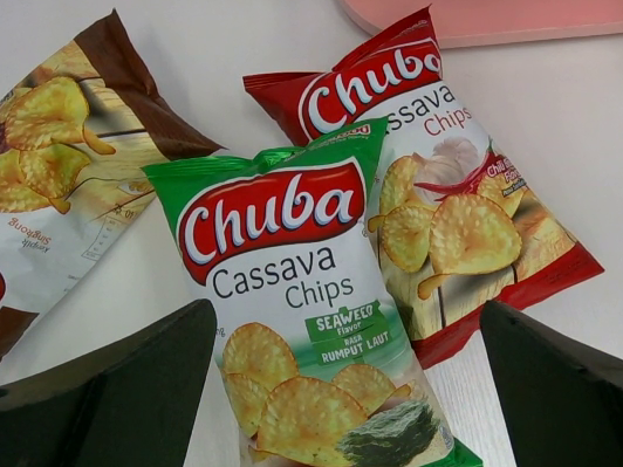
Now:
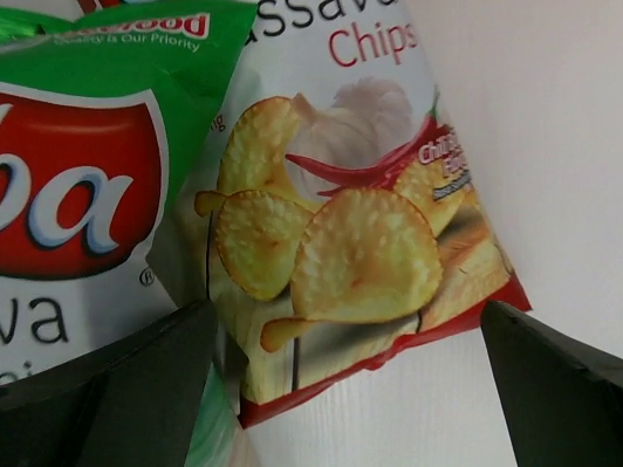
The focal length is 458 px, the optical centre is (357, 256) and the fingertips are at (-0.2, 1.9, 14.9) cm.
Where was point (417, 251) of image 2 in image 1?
[500, 227]
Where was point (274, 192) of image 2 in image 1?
[411, 205]
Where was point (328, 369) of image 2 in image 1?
[462, 309]
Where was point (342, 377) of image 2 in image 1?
[473, 318]
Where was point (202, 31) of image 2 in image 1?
[367, 130]
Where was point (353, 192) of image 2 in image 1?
[453, 197]
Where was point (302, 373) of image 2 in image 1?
[447, 311]
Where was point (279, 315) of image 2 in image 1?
[426, 276]
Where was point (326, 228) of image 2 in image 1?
[443, 219]
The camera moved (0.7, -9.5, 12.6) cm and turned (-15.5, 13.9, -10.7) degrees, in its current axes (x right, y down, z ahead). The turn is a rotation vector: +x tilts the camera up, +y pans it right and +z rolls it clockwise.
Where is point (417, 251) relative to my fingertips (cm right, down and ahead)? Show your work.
Match in image 1: (500, 227)
Lens distortion: small
Corrected for the turn = (500, 227) rotated by (15.5, -13.9, 10.7) degrees = (403, 119)
Shift in y = 119 − 251 = -132 px
Pixels from centre = 119 − 256 = -137 px
Depth = (focal length × move down − pixels from centre × move ahead) / shift = (458 × (-9.5) − (-137) × 12.6) / (-132) = (-4351 − (-1726.2)) / (-132) = -2624.8 / (-132) = 19.9 cm
Right of the camera = (x − centre x) × depth / focal length = (417 − 357) × 19.9 / 458 = 2.6 cm
Down from the camera = (y − centre y) × depth / focal length = (251 − 256) × 19.9 / 458 = -0.2 cm
Offset = (right, down, depth) − fingertips = (2.6, -0.2, 19.9) − (-0.2, 1.9, 14.9) = (2.8, -2.1, 5.0) cm
Is that point where the fingertips would close? no
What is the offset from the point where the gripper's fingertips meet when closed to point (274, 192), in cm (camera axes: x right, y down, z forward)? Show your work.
Match in image 1: (411, 205)
Lens distortion: small
Corrected for the turn = (411, 205) rotated by (15.5, -13.9, 10.7) degrees = (321, 74)
Shift in y = 74 − 192 = -118 px
Pixels from centre = 74 − 256 = -182 px
Depth = (focal length × move down − pixels from centre × move ahead) / shift = (458 × (-9.5) − (-182) × 12.6) / (-118) = (-4351 − (-2293.2)) / (-118) = -2057.8 / (-118) = 17.4 cm
Right of the camera = (x − centre x) × depth / focal length = (274 − 357) × 17.4 / 458 = -3.2 cm
Down from the camera = (y − centre y) × depth / focal length = (192 − 256) × 17.4 / 458 = -2.4 cm
Offset = (right, down, depth) − fingertips = (-3.2, -2.4, 17.4) − (-0.2, 1.9, 14.9) = (-3.0, -4.3, 2.5) cm
Is that point where the fingertips would close? no
